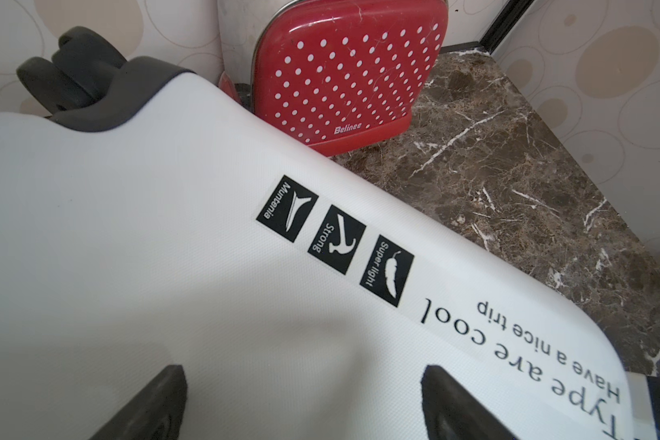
Seen from the wrist camera, the red dotted toaster is offset from the fingertips by 29mm right.
Projected onto the approach axis, the distance from the fingertips to the red dotted toaster comes to 254mm.
